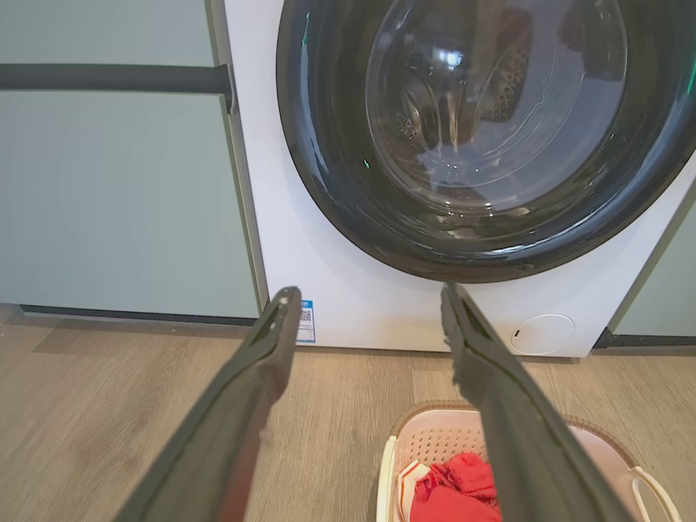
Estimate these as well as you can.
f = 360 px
[request] How much depth separates the spot at <164, 75> from the spot at <53, 218>?
[reply] The spot at <53, 218> is farther by 14.5 centimeters.
[request] How much depth separates the spot at <349, 69> from the basket at <437, 434>?
[reply] The basket at <437, 434> is farther by 8.8 centimeters.
[request] How much depth separates the spot at <422, 178> from the spot at <50, 421>?
[reply] The spot at <50, 421> is farther by 13.0 centimeters.
